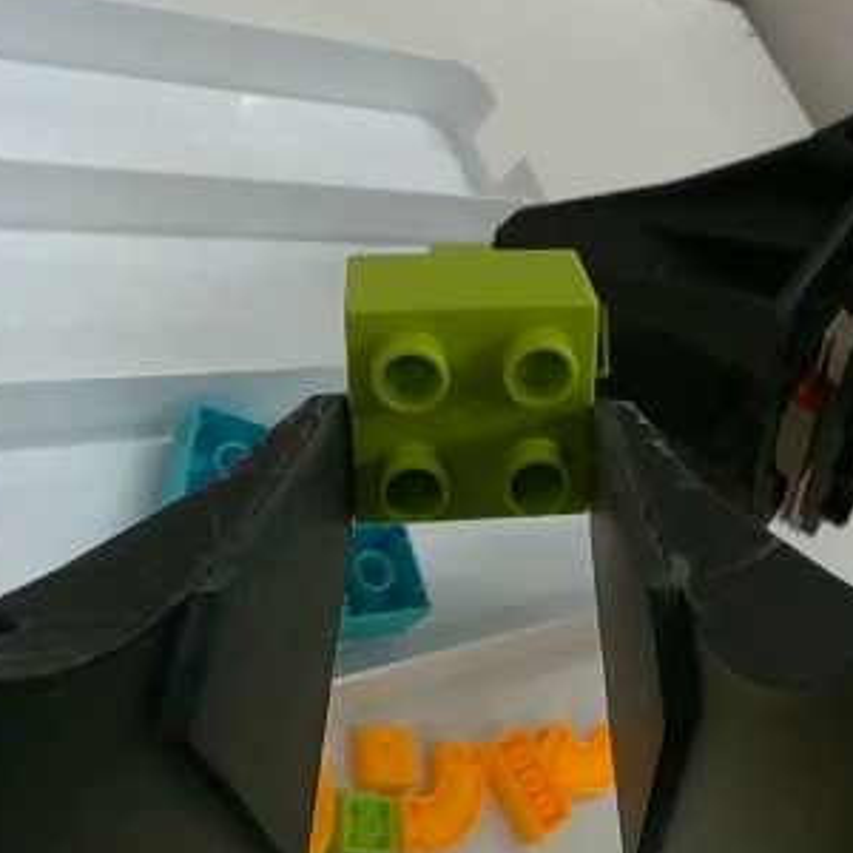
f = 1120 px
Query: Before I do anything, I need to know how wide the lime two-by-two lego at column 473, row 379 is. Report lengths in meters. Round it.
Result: Maybe 0.03 m.
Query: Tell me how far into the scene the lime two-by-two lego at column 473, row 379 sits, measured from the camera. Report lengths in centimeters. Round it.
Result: Depth: 14 cm.
